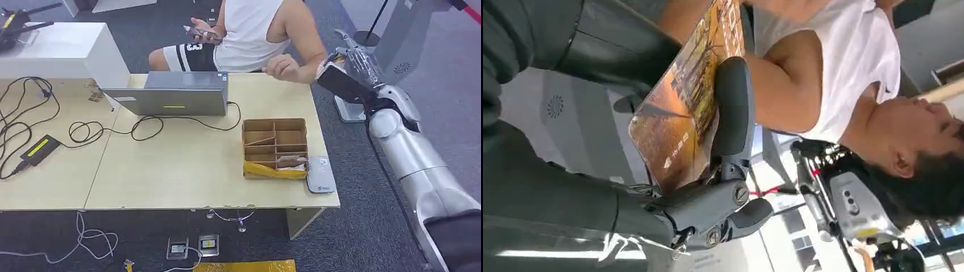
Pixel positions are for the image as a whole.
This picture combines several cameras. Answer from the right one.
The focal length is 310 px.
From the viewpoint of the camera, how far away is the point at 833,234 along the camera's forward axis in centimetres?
173.6

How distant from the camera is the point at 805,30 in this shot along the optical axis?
0.61 m

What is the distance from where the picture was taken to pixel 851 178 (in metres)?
1.64

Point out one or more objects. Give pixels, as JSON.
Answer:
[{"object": "orange-brown card", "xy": [691, 96]}]

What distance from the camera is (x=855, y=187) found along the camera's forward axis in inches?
63.54

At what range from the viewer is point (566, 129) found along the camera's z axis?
1110mm

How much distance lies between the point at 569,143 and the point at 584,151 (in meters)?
0.09

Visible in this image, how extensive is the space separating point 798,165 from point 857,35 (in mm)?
1364

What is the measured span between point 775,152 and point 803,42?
2761 mm

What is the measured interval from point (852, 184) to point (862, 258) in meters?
0.37

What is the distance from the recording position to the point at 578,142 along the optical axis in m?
1.07

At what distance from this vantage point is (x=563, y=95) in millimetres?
1161

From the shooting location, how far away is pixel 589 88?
4.014ft

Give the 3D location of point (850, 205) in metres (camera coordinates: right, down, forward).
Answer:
(0.648, 0.356, 1.607)

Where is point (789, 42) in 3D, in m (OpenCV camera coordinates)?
(0.129, -0.185, 0.608)
